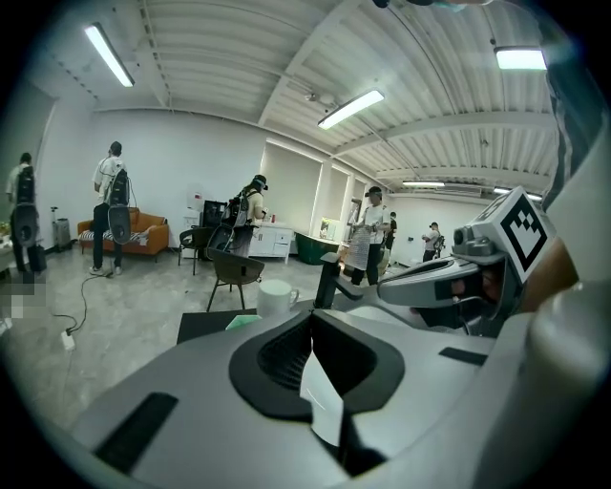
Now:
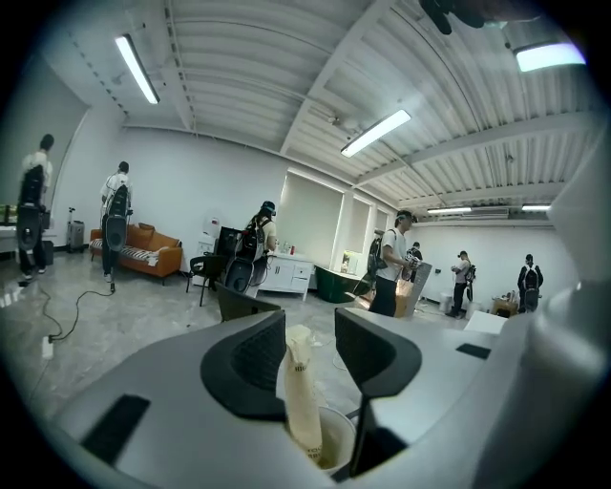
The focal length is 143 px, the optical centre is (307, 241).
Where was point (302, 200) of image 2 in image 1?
[281, 169]
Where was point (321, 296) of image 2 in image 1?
[301, 259]
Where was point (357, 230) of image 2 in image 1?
[335, 198]
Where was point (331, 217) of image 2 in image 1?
[310, 185]
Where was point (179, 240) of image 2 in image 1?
[164, 217]
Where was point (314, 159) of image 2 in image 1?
[293, 130]
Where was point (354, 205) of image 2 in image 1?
[332, 175]
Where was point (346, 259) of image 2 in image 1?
[324, 226]
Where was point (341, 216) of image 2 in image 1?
[319, 185]
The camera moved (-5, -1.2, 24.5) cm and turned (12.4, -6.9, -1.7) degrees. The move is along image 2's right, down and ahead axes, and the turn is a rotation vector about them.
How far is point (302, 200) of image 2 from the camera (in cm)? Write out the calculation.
Same point in image 1: (281, 169)
Lens distortion: small
Corrected for the turn = (281, 169) rotated by (-12.4, 6.9, 1.7) degrees = (301, 205)
Disparity in y = 205 - 200 = 5 px, too small to triangulate
Estimated depth ≈ 309.8 cm
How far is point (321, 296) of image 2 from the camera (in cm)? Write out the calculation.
Same point in image 1: (301, 259)
Lens distortion: small
Corrected for the turn = (301, 259) rotated by (-12.4, 6.9, 1.7) degrees = (317, 292)
Disparity in x = 317 - 321 = -4 px, too small to triangulate
Estimated depth ≈ 284.9 cm
